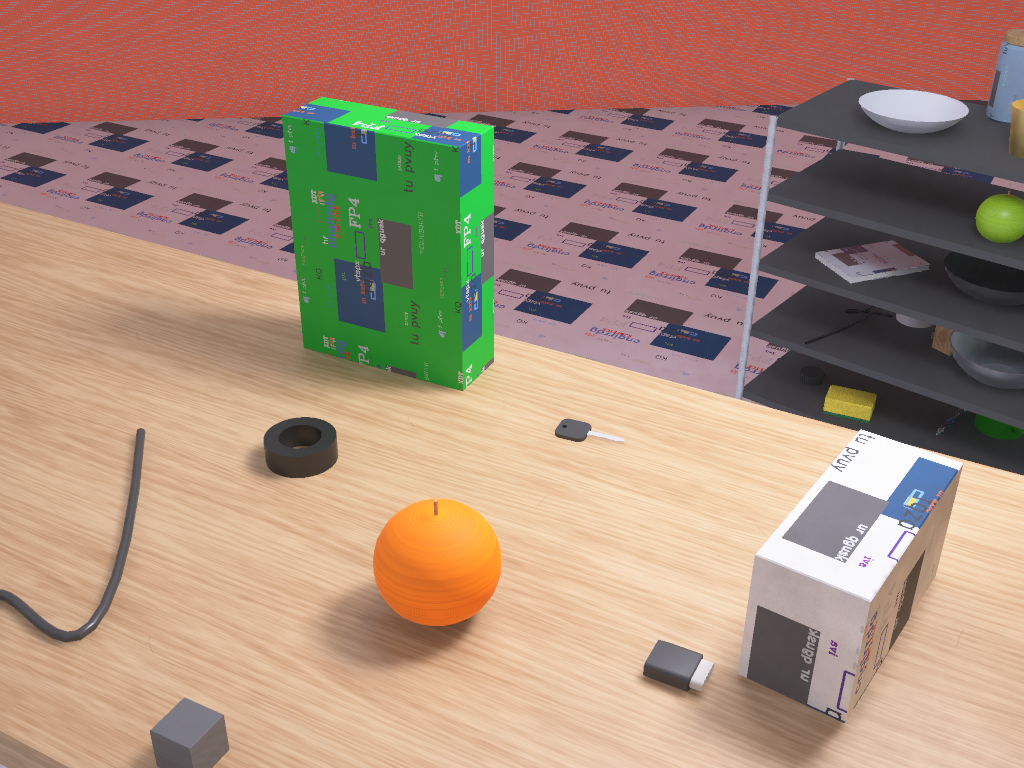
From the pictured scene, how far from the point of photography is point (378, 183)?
91.2 centimetres

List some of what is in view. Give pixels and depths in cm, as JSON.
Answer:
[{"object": "box", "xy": [847, 572], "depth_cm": 63.5}, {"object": "cube", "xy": [189, 737], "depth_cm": 61.4}]

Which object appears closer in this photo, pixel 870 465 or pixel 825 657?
pixel 825 657

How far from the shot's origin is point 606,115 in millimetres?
4333

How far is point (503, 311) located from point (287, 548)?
2.197 metres

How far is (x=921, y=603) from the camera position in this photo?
2.459 feet

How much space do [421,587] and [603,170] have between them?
10.745ft

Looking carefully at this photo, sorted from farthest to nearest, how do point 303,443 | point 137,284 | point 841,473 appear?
point 137,284 > point 303,443 > point 841,473

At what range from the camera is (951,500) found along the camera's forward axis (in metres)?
0.732

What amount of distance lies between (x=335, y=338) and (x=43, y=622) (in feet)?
1.212

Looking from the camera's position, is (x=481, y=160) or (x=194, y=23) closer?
(x=481, y=160)

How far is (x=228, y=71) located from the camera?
4188 mm

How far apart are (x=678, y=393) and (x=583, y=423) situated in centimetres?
9.7

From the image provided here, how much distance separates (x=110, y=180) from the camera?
372.7 centimetres

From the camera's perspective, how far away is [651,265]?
3.210 m

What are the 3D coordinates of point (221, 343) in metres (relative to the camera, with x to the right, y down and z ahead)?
(-0.257, -0.036, 1.038)

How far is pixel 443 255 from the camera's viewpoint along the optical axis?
0.915m

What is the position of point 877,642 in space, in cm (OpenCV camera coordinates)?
(20.8, 14.7, 66.9)
